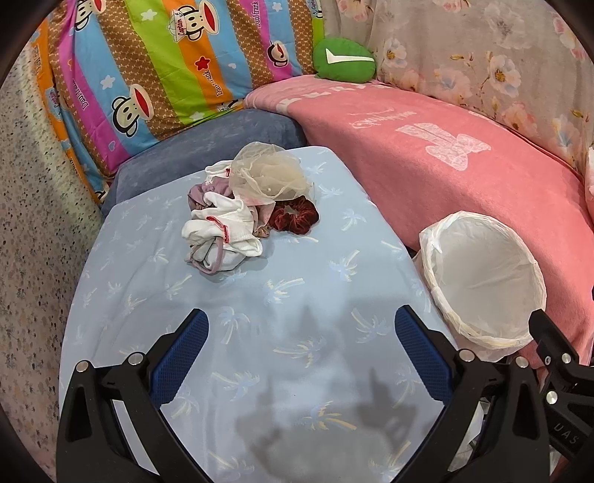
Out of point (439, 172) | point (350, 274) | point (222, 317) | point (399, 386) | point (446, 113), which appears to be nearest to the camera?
point (399, 386)

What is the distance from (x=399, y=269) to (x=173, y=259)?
1.172 ft

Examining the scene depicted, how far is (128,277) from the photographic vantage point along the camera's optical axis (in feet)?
1.08

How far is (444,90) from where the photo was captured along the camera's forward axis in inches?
28.71

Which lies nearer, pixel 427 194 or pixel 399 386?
pixel 399 386

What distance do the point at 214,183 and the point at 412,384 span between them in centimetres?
41.2

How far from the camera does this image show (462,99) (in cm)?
68.0

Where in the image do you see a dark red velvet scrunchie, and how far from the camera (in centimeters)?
(295,216), 35.5 centimeters

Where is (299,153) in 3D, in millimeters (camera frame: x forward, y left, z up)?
(540, 8, 224)

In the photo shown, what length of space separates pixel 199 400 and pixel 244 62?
3.870ft

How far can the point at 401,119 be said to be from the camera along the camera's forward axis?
56.3 cm

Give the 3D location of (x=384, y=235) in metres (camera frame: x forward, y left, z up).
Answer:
(0.338, -0.127, 0.011)

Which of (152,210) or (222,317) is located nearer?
(222,317)

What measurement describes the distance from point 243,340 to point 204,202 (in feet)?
0.67

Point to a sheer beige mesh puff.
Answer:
[267, 175]

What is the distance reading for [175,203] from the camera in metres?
0.46

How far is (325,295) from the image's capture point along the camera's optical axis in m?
0.28

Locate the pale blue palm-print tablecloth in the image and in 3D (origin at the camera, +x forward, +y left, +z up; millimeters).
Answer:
(260, 282), at (303, 57, -54)

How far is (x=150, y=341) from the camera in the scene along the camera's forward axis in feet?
0.81

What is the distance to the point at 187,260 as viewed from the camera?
33.3cm
